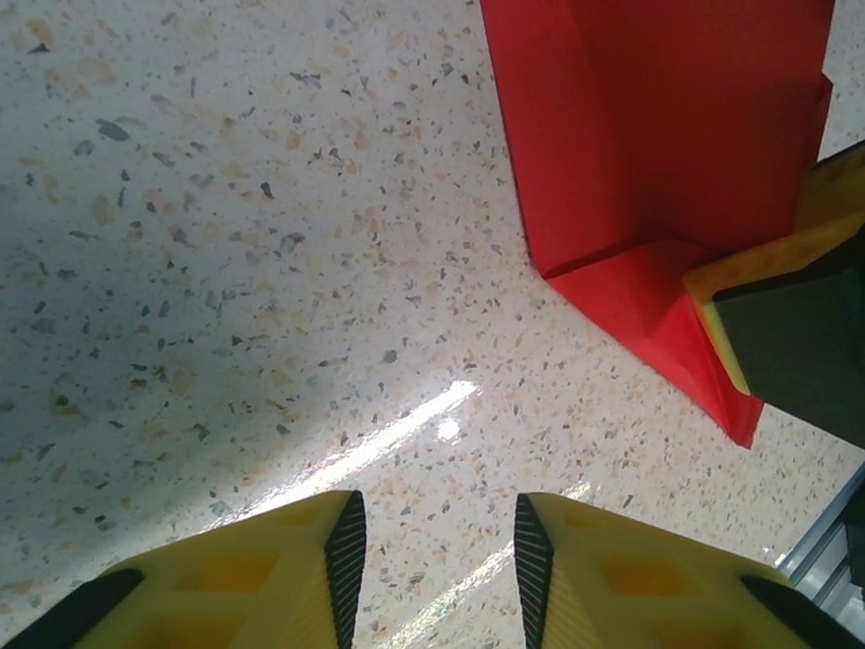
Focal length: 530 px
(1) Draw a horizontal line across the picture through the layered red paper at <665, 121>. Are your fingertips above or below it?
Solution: Below
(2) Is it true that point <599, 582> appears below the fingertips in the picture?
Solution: Yes
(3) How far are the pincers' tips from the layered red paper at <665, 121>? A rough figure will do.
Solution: Roughly 13 centimeters
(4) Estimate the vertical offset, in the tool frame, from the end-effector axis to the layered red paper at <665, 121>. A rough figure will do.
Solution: Up 6 centimeters
